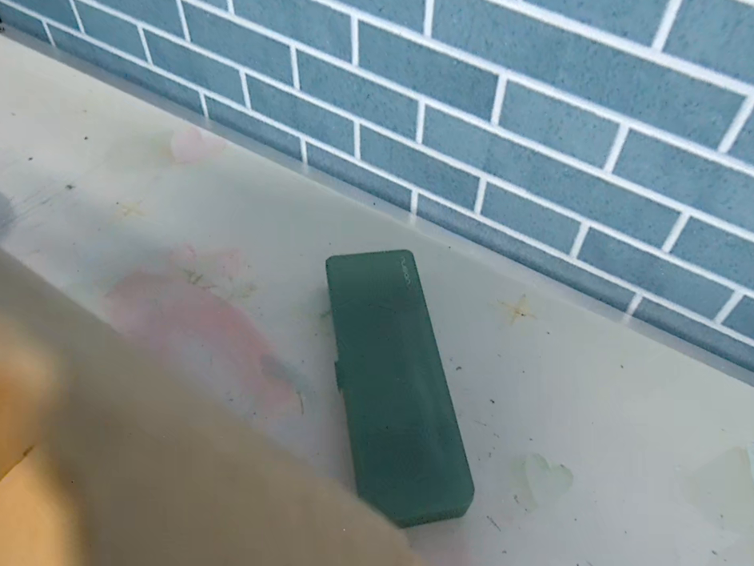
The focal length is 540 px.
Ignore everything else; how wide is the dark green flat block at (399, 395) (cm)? 6.9
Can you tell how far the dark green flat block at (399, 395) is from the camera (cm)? 35.2
